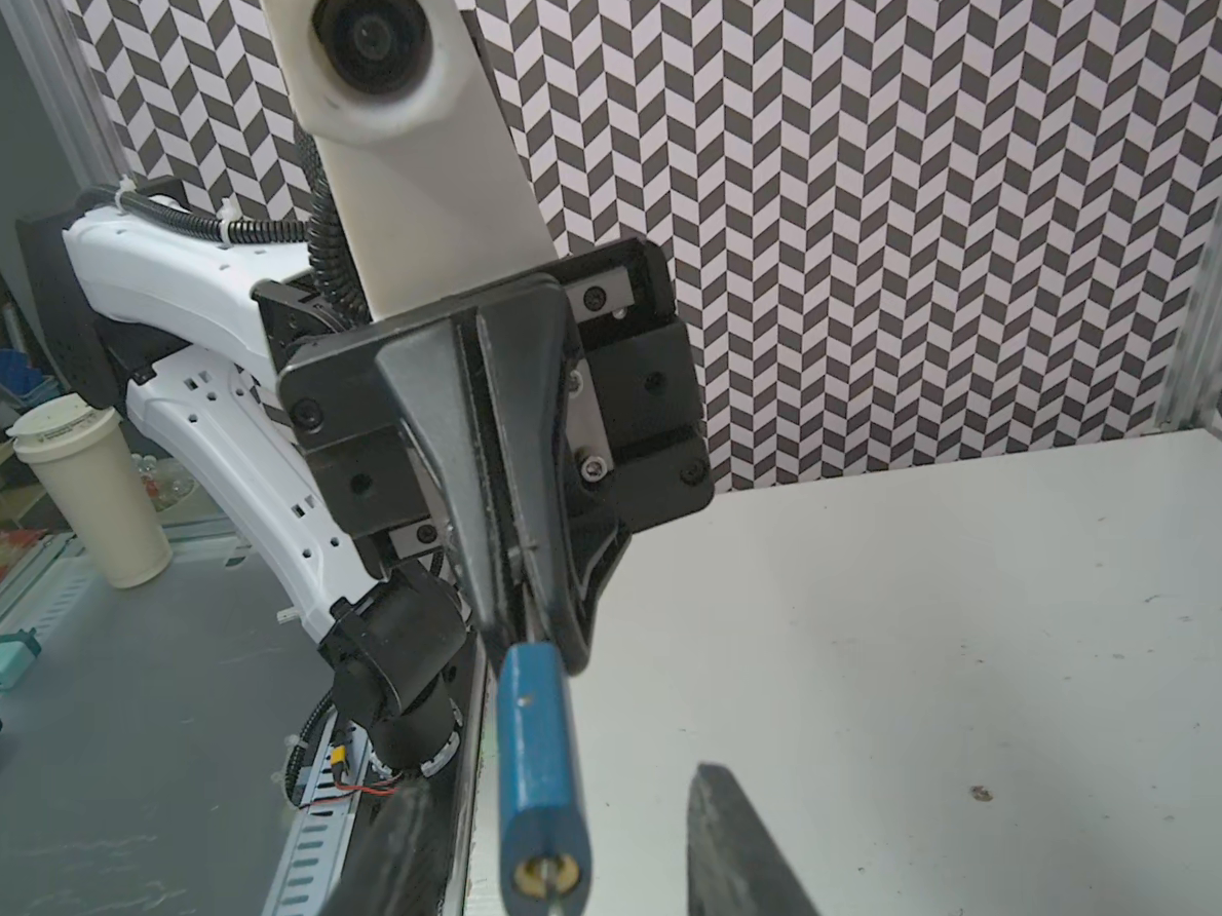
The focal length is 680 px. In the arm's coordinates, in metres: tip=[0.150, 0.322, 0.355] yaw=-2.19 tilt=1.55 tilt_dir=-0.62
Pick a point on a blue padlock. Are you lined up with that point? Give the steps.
Blue padlock: at (533, 696)
Spot straight below the gripper: (539, 826)
Offset right in the image ≈ 0.002 m
Offset up in the image ≈ 0.000 m
Image right, in the arm's axes = (cos(yaw), sin(yaw)) = (cos(-2.19), sin(-2.19)) = (-0.580, -0.814)
Image up, in the arm's axes = (-sin(yaw), cos(yaw)) = (0.814, -0.580)
Move = offset right · image right + offset up · image up = 0.002 · (-0.580, -0.814) + 0.000 · (0.814, -0.580) = (-0.001, -0.002) m
Target = tip + move = (0.150, 0.322) + (-0.001, -0.002) = (0.149, 0.320) m
Length of the move = √((-0.001)² + (-0.002)²) = 0.002 m
Lined up (within 0.02 m)? 0.002 < 0.02, so yes
